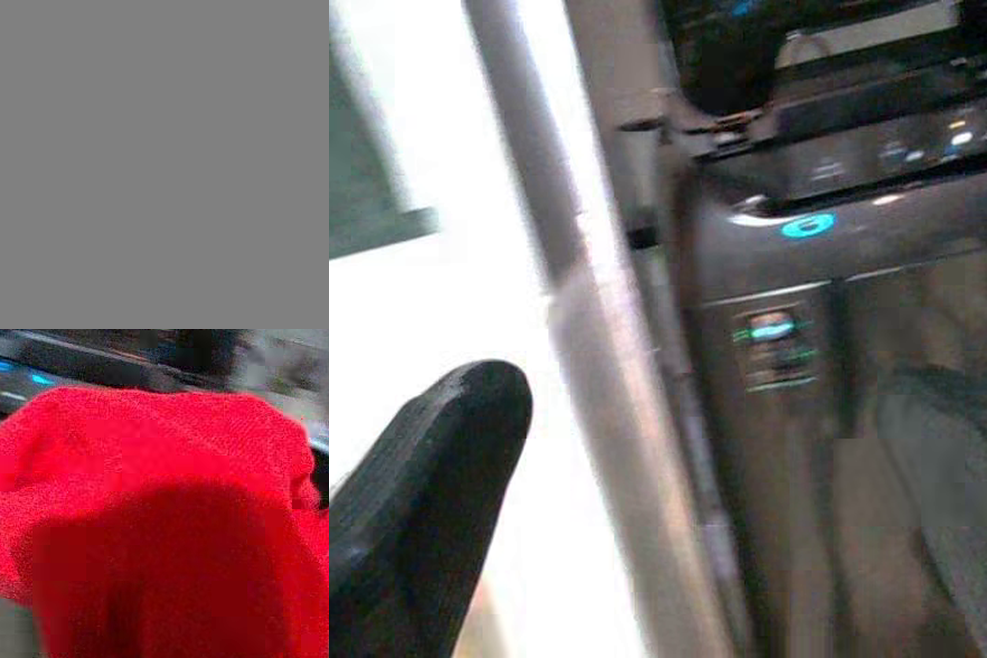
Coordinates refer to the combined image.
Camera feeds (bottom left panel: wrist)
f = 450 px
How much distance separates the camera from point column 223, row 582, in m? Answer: Depth: 0.059m.
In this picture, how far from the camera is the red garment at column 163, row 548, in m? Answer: 0.059m or so.
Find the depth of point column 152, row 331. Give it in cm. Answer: The camera is 66.3cm from point column 152, row 331.
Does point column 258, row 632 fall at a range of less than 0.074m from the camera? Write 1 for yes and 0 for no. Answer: 1
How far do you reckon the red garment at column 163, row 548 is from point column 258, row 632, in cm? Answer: That's roughly 1.6cm.
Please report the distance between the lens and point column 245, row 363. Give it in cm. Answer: Roughly 69.4cm from the viewpoint.
